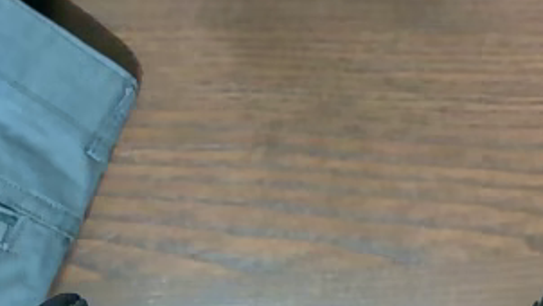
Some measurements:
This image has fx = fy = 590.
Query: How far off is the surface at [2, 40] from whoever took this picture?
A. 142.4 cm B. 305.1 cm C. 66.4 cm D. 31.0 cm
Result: D
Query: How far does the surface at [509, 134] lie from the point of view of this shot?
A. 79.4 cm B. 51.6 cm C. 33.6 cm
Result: C
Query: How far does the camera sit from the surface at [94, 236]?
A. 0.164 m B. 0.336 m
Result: B
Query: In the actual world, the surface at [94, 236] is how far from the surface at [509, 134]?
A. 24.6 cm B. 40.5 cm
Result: A
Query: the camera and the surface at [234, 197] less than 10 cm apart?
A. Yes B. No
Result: B
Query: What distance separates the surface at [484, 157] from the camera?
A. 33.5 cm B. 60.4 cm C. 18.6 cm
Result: A
